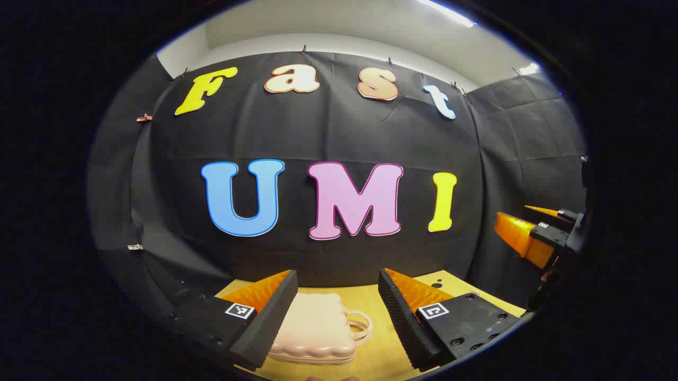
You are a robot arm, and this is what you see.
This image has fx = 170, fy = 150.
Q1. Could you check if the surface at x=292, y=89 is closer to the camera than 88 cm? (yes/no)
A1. Yes

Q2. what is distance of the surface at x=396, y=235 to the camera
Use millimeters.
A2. 669 mm

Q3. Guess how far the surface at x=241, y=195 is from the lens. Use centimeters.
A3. 56.3 cm

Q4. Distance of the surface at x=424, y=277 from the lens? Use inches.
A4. 27.7 in

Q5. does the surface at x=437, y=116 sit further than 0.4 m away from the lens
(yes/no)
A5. Yes

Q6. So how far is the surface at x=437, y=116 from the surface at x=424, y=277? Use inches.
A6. 38.4 in

